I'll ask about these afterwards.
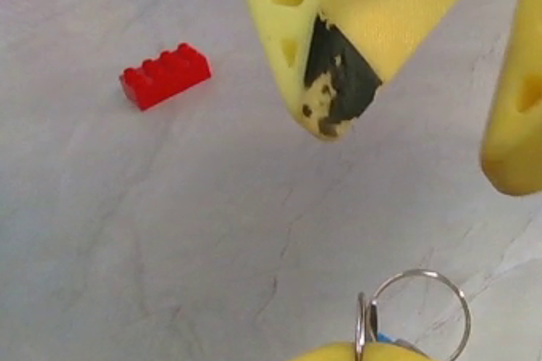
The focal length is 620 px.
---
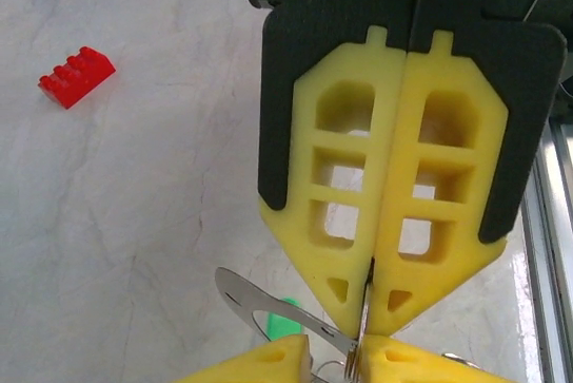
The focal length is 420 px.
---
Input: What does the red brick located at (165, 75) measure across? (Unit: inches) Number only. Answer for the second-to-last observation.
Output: 1.3
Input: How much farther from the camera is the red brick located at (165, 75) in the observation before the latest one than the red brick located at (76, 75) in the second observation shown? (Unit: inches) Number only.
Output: 3.3
